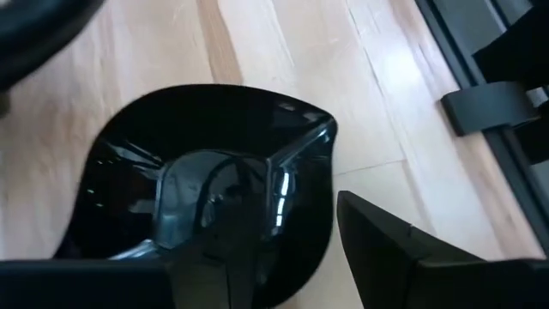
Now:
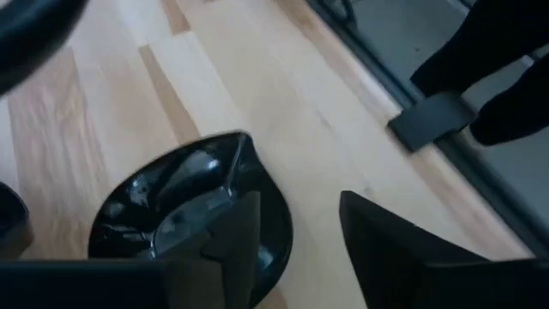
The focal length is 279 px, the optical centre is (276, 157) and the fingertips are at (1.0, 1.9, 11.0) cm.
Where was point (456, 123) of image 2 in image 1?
[511, 118]
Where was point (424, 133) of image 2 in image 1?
[476, 119]
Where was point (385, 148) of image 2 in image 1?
[432, 125]
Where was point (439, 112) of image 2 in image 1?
[496, 102]
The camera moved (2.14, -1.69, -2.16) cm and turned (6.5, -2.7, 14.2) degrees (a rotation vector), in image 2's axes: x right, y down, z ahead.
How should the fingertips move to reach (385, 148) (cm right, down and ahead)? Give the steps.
Same point in image 1: (432, 125)
Lens distortion: small
Corrected for the turn = (432, 125) rotated by (-6.5, 2.7, -14.2) degrees = (438, 117)
Shift in x = 438 - 385 = 53 px
Pixels from centre = 438 - 276 = 162 px
Depth = (focal length * move right - pixels from centre * move ahead) / shift = (279 * 2.14 - 162 * (-2.16)) / 53 = (597.06 - (-349.92)) / 53 = 946.98 / 53 = 17.9 cm
Right of the camera = (x - centre x) * depth / focal length = (385 - 276) * 17.9 / 279 = 7.0 cm
Down from the camera = (y - centre y) * depth / focal length = (148 - 157) * 17.9 / 279 = -0.6 cm
From the fingertips = (right, down, depth) - fingertips = (7.0, -0.6, 17.9) - (1.0, 1.9, 11.0) = (6.0, -2.5, 6.9) cm
Between the fingers? no
